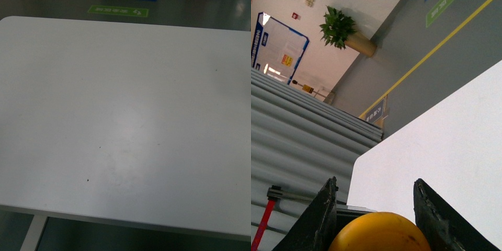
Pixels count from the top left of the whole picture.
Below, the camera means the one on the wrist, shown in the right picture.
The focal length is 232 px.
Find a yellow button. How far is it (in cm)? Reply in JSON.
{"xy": [379, 243], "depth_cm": 7.1}
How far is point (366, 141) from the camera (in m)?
2.187
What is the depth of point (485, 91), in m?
0.443
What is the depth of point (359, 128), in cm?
223.6
